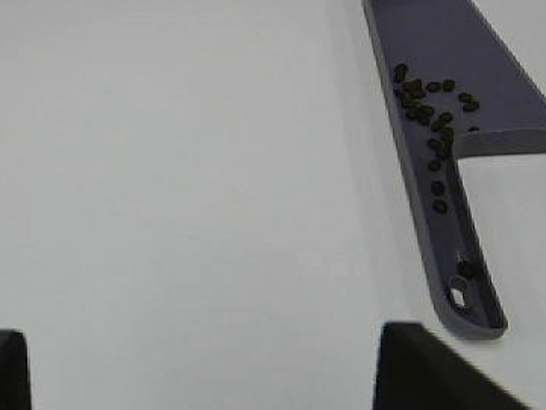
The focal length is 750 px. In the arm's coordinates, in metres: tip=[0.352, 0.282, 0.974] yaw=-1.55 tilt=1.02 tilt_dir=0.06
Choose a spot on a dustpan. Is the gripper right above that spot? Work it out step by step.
Dustpan: at (458, 110)
Going straight down, the gripper lands: below the image
Gap right in the image ≈ 0.168 m
Gap up in the image ≈ 0.301 m
Image right, in the arm's axes = (cos(yaw), sin(yaw)) = (cos(-1.55), sin(-1.55)) = (0.021, -1.000)
Image up, in the arm's axes = (-sin(yaw), cos(yaw)) = (1.000, 0.021)
Move = gap right × image right + gap up × image up = 0.168 × (0.021, -1.000) + 0.301 × (1.000, 0.021) = (0.305, -0.162) m
Goal = tip + move = (0.352, 0.282) + (0.305, -0.162) = (0.657, 0.120) m
Distance to move = √(0.305² + (-0.162)²) = 0.345 m
Lined up (within 0.02 m)? 0.345 ≥ 0.02, so no
